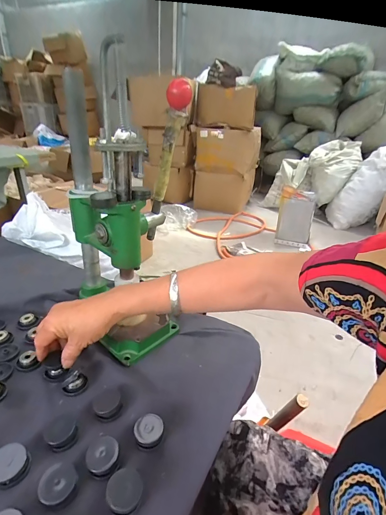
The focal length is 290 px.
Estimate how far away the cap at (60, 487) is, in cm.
27.9
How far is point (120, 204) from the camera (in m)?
0.379
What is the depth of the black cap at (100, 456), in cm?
30.3
